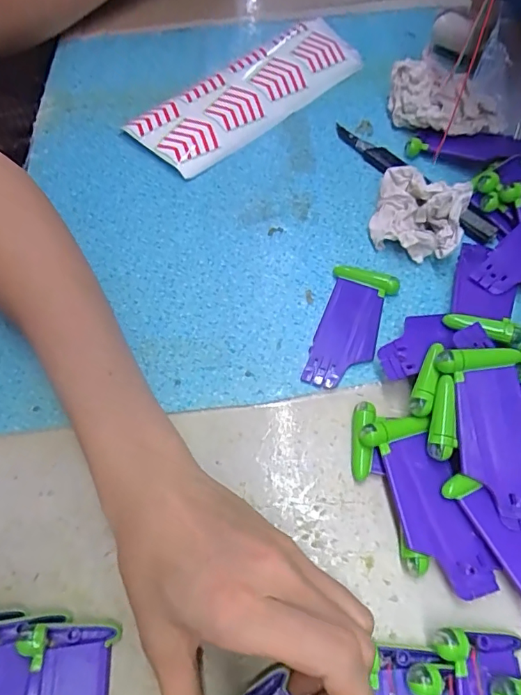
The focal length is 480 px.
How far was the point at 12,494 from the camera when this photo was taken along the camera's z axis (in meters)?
0.27

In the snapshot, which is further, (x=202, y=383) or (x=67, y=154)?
(x=67, y=154)

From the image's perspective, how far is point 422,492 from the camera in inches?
9.68

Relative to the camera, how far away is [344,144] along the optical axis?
15.61 inches

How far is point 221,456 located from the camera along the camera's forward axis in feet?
0.90

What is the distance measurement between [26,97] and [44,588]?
53.7 cm

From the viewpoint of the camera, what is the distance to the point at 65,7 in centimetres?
47.9

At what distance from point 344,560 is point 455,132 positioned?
324mm

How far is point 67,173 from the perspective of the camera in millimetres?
398

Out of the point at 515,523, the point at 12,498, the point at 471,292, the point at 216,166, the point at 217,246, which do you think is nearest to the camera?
the point at 515,523

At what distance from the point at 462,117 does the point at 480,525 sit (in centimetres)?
29.0

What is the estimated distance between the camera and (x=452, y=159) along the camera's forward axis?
36.1cm

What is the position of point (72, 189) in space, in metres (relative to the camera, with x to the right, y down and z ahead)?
(-0.153, -0.129, 0.388)

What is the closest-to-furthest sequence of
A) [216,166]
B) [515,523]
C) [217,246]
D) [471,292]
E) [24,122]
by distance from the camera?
[515,523] < [471,292] < [217,246] < [216,166] < [24,122]

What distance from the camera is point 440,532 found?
0.23m

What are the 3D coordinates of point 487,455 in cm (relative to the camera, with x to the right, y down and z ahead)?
(11.6, 5.5, 24.4)

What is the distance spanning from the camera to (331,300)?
321mm

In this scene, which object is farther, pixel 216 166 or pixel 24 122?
pixel 24 122

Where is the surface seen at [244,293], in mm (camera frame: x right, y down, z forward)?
(-11, -37, 327)

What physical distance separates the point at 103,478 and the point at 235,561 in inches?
3.10

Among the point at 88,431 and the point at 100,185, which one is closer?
the point at 88,431

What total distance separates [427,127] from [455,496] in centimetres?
28.8

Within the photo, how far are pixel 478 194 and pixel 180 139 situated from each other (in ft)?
0.77
